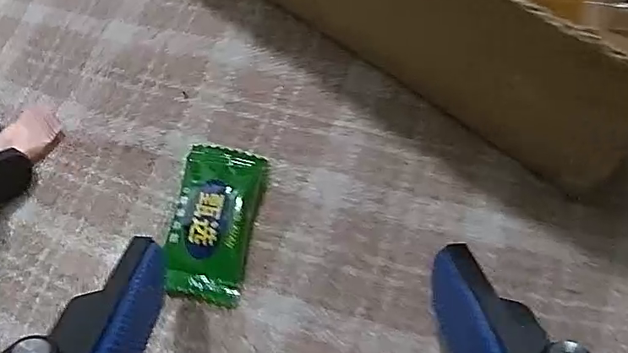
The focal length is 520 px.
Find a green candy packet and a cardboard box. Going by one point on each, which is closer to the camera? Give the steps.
Green candy packet: at (222, 182), depth ≈ 15.1 cm
Cardboard box: at (537, 84), depth ≈ 11.3 cm
Comparison: 11.3 < 15.1
Closer: cardboard box
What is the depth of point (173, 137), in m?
0.166
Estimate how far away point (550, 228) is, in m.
0.136
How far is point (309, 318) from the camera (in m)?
0.132
